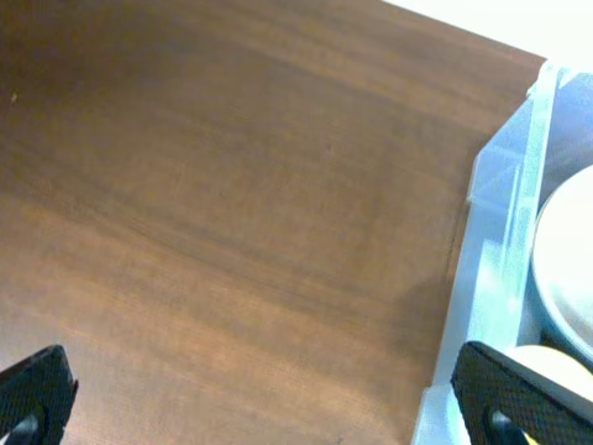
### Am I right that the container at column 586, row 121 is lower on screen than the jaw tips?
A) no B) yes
A

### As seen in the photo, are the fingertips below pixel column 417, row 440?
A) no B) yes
A

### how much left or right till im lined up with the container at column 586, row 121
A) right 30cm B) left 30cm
A

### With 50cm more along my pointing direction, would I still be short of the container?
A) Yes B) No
B

